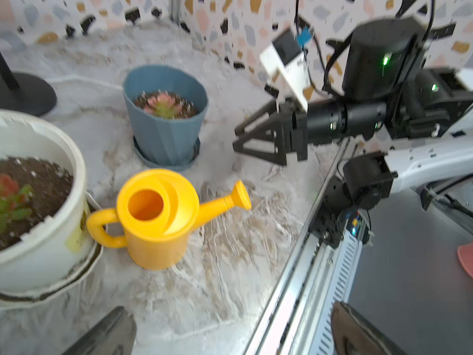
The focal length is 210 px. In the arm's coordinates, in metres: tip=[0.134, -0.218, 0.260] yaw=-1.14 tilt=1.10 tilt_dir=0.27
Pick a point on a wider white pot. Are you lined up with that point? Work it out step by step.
Wider white pot: at (27, 259)
Going straight down, the gripper lands at: (176, 340)
Offset right in the picture ~ -0.149 m
Offset up in the picture ~ 0.051 m
Picture right, in the arm's axes = (cos(yaw), sin(yaw)) = (cos(-1.14), sin(-1.14)) = (0.418, -0.909)
Picture up, in the arm's axes = (-sin(yaw), cos(yaw)) = (0.909, 0.418)
Move = offset right * picture right + offset up * picture up = -0.149 * (0.418, -0.909) + 0.051 * (0.909, 0.418) = (-0.016, 0.157) m
Goal = tip + move = (0.134, -0.218) + (-0.016, 0.157) = (0.118, -0.061) m
Distance to move = sqrt((-0.016)**2 + 0.157**2) = 0.158 m
Lined up (within 0.02 m)? 0.158 >= 0.02, so no
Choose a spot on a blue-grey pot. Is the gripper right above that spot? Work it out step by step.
Blue-grey pot: at (165, 137)
Going straight down, the gripper lands at: (176, 340)
Offset right in the picture ~ -0.064 m
Offset up in the picture ~ 0.254 m
Picture right, in the arm's axes = (cos(yaw), sin(yaw)) = (cos(-1.14), sin(-1.14)) = (0.418, -0.909)
Picture up, in the arm's axes = (-sin(yaw), cos(yaw)) = (0.909, 0.418)
Move = offset right * picture right + offset up * picture up = -0.064 * (0.418, -0.909) + 0.254 * (0.909, 0.418) = (0.204, 0.164) m
Goal = tip + move = (0.134, -0.218) + (0.204, 0.164) = (0.338, -0.054) m
Distance to move = sqrt(0.204**2 + 0.164**2) = 0.262 m
Lined up (within 0.02 m)? 0.262 >= 0.02, so no
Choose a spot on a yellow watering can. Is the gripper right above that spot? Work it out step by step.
Yellow watering can: at (159, 212)
Going straight down, the gripper lands at: (176, 340)
Offset right in the picture ~ -0.050 m
Offset up in the picture ~ 0.126 m
Picture right, in the arm's axes = (cos(yaw), sin(yaw)) = (cos(-1.14), sin(-1.14)) = (0.418, -0.909)
Picture up, in the arm's axes = (-sin(yaw), cos(yaw)) = (0.909, 0.418)
Move = offset right * picture right + offset up * picture up = -0.050 * (0.418, -0.909) + 0.126 * (0.909, 0.418) = (0.094, 0.098) m
Goal = tip + move = (0.134, -0.218) + (0.094, 0.098) = (0.228, -0.120) m
Distance to move = sqrt(0.094**2 + 0.098**2) = 0.136 m
Lined up (within 0.02 m)? 0.136 >= 0.02, so no
